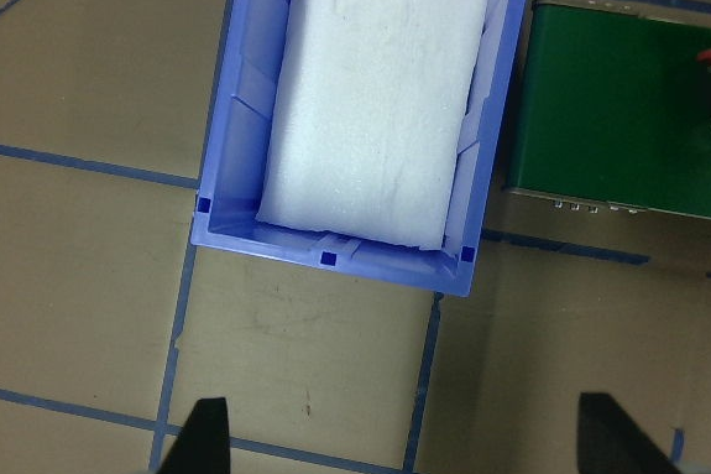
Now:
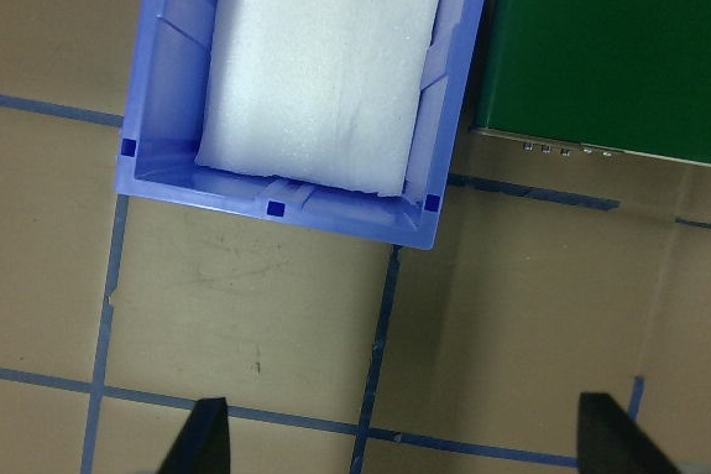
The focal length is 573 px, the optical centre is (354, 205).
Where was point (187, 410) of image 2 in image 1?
[241, 450]
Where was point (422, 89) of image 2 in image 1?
[458, 153]
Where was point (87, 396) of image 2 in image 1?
[151, 434]
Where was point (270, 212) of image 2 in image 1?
[323, 261]
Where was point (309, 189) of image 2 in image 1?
[357, 242]
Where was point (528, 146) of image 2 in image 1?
[557, 204]
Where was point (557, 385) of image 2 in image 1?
hidden
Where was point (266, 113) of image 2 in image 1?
[319, 175]
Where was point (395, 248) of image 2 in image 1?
[436, 298]
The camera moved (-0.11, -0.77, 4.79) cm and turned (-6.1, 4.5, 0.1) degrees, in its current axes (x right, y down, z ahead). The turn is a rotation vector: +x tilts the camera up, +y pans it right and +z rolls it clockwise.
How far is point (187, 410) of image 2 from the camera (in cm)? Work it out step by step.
Same point in image 1: (241, 450)
Lens distortion: small
Without the rotation = (241, 450) rotated by (6.1, -4.5, -0.1) degrees = (199, 385)
Parallax in y = 385 - 410 = -25 px
Pixels from centre = 385 - 205 = 180 px
Depth = (focal length * move down - pixels from centre * move ahead) / parallax = (573 * (-0.77) - 180 * 4.79) / (-25) = (-441.21 - 862.2) / (-25) = -1303.41 / (-25) = 52.1 cm
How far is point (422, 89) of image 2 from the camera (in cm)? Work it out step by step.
Same point in image 1: (458, 153)
Lens distortion: small
Without the rotation = (458, 153) rotated by (6.1, -4.5, -0.1) degrees = (413, 91)
Parallax in x = 413 - 422 = -9 px, too small to triangulate
Depth: about 45.0 cm
